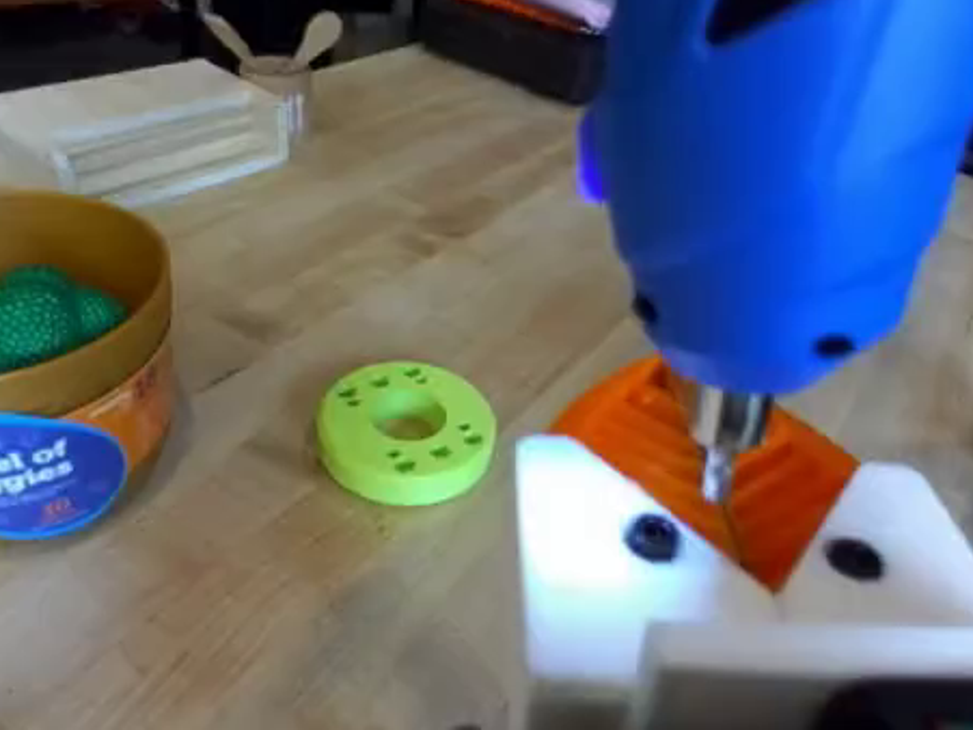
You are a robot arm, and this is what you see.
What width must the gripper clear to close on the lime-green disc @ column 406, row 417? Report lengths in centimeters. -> 8.5cm
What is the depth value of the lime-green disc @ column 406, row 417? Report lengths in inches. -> 16.0in
